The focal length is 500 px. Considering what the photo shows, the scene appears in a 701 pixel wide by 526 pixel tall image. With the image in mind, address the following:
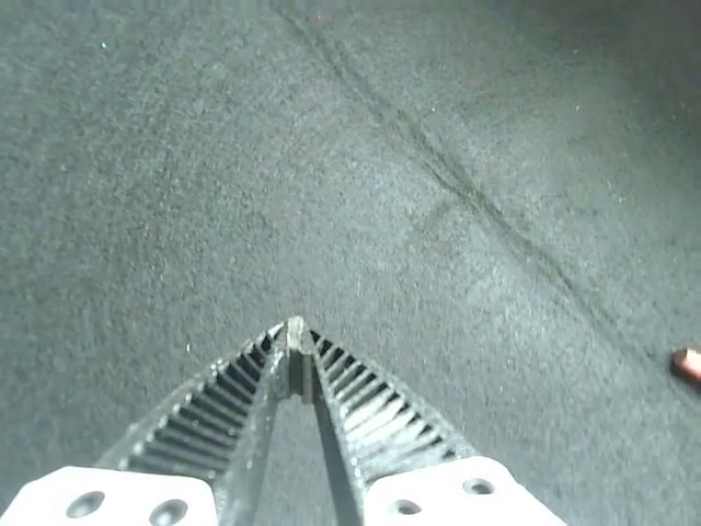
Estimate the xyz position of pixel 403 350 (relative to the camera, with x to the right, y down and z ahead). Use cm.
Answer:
(2.2, 3.3, 17.1)

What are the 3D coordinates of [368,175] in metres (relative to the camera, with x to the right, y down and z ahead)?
(0.011, -0.031, 0.194)

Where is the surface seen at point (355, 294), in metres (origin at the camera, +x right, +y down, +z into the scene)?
(0.005, 0.014, 0.175)

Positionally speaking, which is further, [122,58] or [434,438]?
[122,58]

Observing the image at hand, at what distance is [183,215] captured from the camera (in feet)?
0.57

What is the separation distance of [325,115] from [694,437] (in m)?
0.19

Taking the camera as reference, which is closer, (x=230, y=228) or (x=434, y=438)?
(x=434, y=438)

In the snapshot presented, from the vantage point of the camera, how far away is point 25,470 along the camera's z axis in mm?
137

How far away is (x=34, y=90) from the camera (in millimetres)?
176

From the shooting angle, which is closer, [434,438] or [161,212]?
[434,438]

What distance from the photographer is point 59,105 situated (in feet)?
0.58

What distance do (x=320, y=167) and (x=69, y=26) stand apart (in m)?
0.11

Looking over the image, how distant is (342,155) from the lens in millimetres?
195

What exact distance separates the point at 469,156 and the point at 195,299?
12.4 centimetres

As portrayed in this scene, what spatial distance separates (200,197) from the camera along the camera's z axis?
0.578 ft

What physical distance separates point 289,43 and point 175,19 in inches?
1.80

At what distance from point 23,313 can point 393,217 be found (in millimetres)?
126

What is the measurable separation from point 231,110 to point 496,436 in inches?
5.96

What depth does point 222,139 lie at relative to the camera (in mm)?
186

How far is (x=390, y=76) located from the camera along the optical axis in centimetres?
21.4

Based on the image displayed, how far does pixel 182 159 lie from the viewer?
0.591 feet
